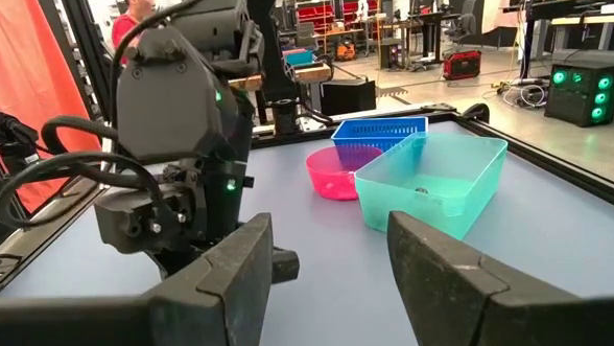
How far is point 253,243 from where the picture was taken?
82 mm

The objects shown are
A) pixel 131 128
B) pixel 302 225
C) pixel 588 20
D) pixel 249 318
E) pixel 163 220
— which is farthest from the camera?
pixel 588 20

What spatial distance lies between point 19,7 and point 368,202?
11.559 feet

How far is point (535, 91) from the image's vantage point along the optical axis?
142.35 inches

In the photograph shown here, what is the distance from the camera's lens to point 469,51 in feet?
16.083

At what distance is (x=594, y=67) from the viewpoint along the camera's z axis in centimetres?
281.2

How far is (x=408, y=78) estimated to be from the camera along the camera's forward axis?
5.227 m

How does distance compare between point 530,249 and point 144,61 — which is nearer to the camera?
point 144,61

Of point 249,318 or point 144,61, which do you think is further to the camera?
point 144,61

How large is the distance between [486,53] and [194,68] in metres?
6.530

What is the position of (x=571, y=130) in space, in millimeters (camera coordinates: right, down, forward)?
(2227, -360, 2909)

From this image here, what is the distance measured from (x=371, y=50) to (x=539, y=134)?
294.2cm

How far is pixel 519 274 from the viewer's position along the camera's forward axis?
0.066m

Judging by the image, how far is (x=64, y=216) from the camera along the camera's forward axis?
0.552 metres

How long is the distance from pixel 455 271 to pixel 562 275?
314 mm

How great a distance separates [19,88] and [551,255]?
3.356 m

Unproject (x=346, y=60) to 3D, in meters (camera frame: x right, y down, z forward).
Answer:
(0.580, -1.685, 5.118)

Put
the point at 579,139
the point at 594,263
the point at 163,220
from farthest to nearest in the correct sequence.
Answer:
the point at 579,139 > the point at 594,263 > the point at 163,220

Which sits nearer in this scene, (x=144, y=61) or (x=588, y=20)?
(x=144, y=61)

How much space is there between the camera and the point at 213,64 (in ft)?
0.754

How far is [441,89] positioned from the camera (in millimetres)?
4605

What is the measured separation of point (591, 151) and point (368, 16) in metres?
3.336

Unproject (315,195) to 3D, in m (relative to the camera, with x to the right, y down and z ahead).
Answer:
(0.013, 0.034, 0.504)
